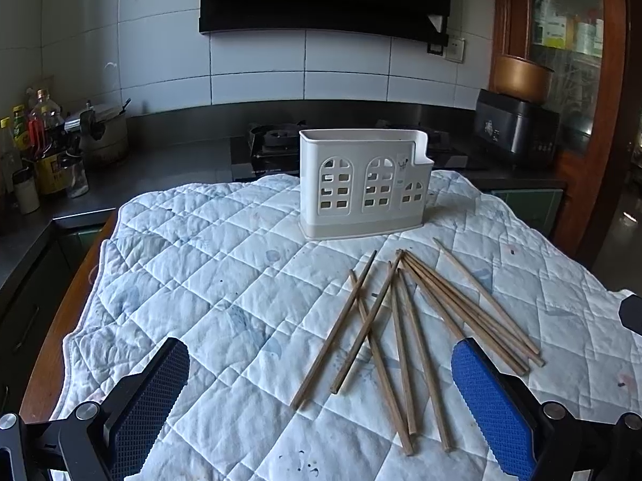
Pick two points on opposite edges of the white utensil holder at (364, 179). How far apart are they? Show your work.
Physical size ≈ 15.7 cm
Edge pixels: (366, 129), (367, 235)
Size in pixels = √((367 - 366)² + (235 - 129)²) = 106 px
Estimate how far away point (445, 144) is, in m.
0.983
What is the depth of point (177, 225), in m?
0.484
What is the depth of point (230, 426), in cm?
22.3
